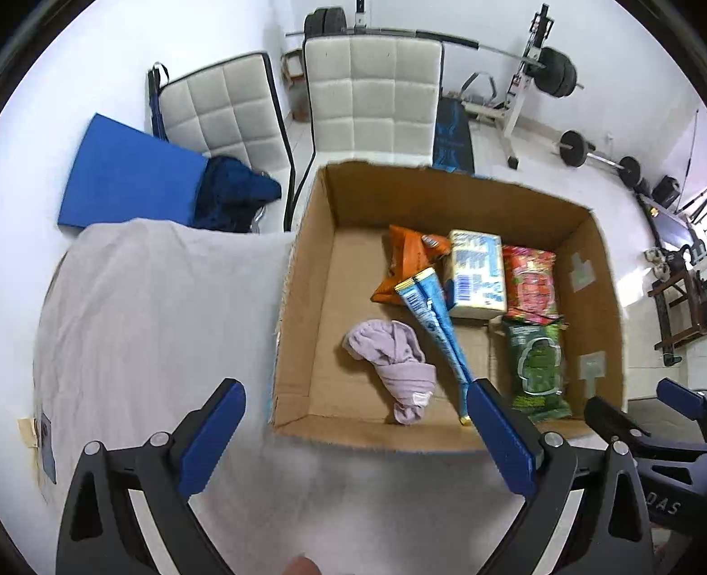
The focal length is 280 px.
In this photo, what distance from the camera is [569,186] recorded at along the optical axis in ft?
5.367

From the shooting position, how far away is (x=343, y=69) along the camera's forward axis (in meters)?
0.784

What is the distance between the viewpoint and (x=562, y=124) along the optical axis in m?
1.677

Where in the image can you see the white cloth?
[150, 318]

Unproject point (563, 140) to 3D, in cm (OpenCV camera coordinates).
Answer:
(183.1, -131.4, 166.2)

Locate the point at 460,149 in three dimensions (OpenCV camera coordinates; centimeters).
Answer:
(65.8, -85.5, 148.0)

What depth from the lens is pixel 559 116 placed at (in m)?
1.628

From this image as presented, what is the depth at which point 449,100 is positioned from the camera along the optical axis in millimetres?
1678

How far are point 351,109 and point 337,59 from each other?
0.225 meters

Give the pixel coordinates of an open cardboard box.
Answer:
(303, 308)

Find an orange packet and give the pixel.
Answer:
[407,263]

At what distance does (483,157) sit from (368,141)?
1.168 m

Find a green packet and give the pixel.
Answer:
(538, 368)

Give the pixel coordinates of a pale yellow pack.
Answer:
(479, 272)

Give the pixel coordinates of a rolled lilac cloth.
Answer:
(398, 368)

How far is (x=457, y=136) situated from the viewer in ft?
4.968

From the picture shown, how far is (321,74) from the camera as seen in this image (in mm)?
796

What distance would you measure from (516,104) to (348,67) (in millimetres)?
1549

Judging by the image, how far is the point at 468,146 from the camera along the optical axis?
1487mm

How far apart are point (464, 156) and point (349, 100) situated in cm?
89.9
